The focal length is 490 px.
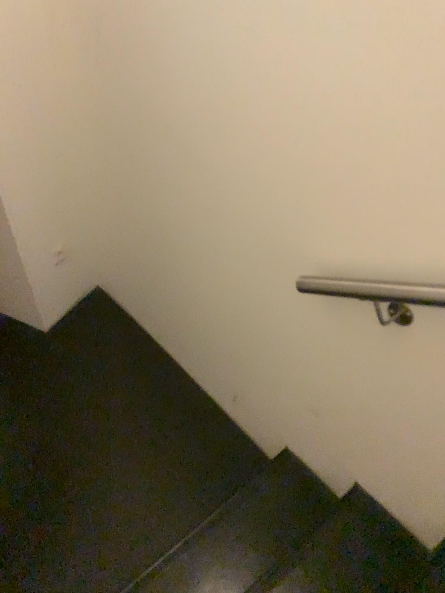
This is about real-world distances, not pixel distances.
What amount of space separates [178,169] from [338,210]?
61 cm

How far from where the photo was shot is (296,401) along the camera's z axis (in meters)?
1.57

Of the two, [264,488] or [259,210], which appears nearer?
[259,210]

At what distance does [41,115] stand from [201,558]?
164 centimetres

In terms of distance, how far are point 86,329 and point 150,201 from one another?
0.93 meters

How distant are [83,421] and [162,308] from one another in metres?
0.57

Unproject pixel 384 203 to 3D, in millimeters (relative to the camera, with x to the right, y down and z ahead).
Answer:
(322, -171, 965)

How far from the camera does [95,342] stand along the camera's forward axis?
7.66ft

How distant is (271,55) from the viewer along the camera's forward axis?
1.02m

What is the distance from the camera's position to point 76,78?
5.68 ft

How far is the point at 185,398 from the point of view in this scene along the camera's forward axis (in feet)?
6.95

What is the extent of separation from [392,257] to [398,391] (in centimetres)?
36

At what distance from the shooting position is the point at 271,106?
1.08 m

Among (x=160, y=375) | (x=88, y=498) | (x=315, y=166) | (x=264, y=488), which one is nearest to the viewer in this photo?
(x=315, y=166)

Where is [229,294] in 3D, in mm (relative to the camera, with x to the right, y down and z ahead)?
(26, 13, 1594)

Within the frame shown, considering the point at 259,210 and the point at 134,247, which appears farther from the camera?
the point at 134,247

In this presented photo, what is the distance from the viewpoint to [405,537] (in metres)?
1.40

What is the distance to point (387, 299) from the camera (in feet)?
3.18

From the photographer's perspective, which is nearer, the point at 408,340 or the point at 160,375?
the point at 408,340

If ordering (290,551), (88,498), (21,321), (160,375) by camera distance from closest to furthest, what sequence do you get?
(290,551)
(88,498)
(160,375)
(21,321)

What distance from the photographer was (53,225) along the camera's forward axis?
2141 mm

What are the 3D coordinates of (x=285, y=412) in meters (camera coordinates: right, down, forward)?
(0.22, 0.42, 1.67)

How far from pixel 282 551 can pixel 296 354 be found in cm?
60
